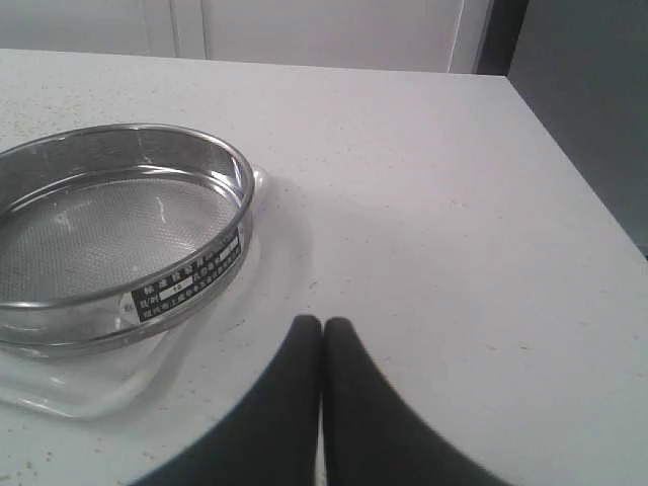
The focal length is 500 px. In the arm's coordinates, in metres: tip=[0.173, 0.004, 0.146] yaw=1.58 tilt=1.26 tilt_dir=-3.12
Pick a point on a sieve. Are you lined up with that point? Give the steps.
Sieve: at (111, 229)
Spot straight below the gripper: below the picture
Error right in the picture ~ -0.159 m
Error up in the picture ~ 0.224 m
Picture right, in the arm's axes = (cos(yaw), sin(yaw)) = (cos(1.58), sin(1.58)) = (-0.009, 1.000)
Picture up, in the arm's axes = (-sin(yaw), cos(yaw)) = (-1.000, -0.009)
Move = error right * picture right + error up * picture up = -0.159 * (-0.009, 1.000) + 0.224 * (-1.000, -0.009) = (-0.223, -0.161) m
Goal = tip + move = (0.173, 0.004) + (-0.223, -0.161) = (-0.050, -0.157) m
Distance to move = sqrt((-0.223)**2 + (-0.161)**2) = 0.275 m
Lined up (within 0.02 m)? 0.275 >= 0.02, so no
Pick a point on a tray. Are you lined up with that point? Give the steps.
Tray: at (90, 391)
Spot straight below the gripper: below the picture
Error right in the picture ~ -0.125 m
Error up in the picture ~ 0.086 m
Picture right, in the arm's axes = (cos(yaw), sin(yaw)) = (cos(1.58), sin(1.58)) = (-0.009, 1.000)
Picture up, in the arm's axes = (-sin(yaw), cos(yaw)) = (-1.000, -0.009)
Move = error right * picture right + error up * picture up = -0.125 * (-0.009, 1.000) + 0.086 * (-1.000, -0.009) = (-0.085, -0.126) m
Goal = tip + move = (0.173, 0.004) + (-0.085, -0.126) = (0.088, -0.122) m
Distance to move = sqrt((-0.085)**2 + (-0.126)**2) = 0.152 m
Lined up (within 0.02 m)? 0.152 >= 0.02, so no
